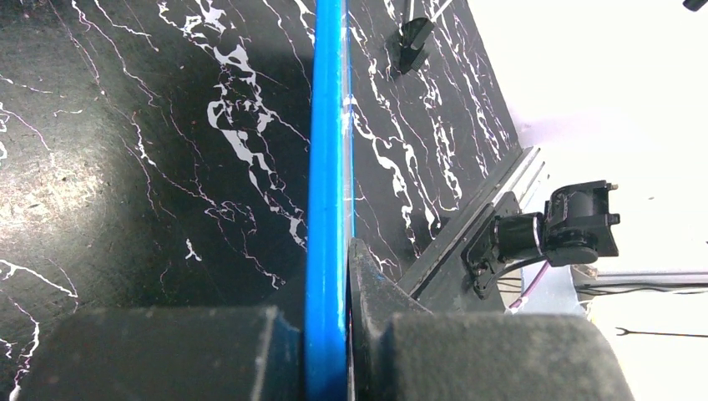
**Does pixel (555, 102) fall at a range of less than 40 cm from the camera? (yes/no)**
No

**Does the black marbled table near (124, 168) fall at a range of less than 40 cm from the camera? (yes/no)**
Yes

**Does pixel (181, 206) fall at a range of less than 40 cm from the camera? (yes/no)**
Yes

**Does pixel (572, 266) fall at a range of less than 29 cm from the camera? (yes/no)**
No

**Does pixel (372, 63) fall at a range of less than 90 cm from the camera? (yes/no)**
Yes

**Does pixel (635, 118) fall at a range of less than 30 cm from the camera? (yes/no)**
No

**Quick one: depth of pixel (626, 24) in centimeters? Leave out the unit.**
54.5

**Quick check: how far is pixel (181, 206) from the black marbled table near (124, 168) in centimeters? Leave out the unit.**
3.9

